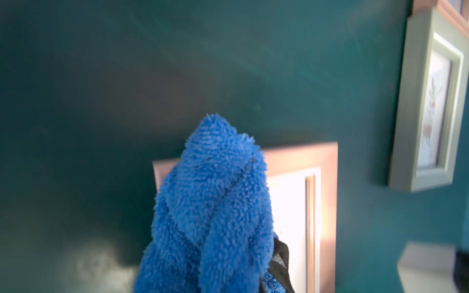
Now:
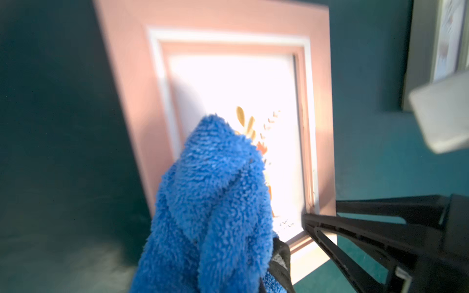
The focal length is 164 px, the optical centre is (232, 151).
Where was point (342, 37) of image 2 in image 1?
[333, 133]
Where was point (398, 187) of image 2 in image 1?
[384, 254]
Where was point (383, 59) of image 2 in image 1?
[371, 143]
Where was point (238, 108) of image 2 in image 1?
hidden
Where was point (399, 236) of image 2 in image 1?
moved
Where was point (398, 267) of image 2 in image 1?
out of view
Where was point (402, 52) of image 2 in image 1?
[389, 134]
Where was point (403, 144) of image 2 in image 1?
[390, 214]
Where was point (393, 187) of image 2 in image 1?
[380, 254]
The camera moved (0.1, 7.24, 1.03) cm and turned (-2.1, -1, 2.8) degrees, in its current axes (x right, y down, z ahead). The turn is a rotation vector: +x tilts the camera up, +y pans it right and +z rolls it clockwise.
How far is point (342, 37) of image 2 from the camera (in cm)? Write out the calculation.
In image 1: (333, 133)
Lens distortion: small, but non-square pixels can throw off triangulation
Depth ≈ 15.5 cm
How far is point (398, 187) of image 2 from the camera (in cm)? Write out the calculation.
In image 1: (384, 254)
Lens distortion: small, but non-square pixels can throw off triangulation
Depth ≈ 22.5 cm
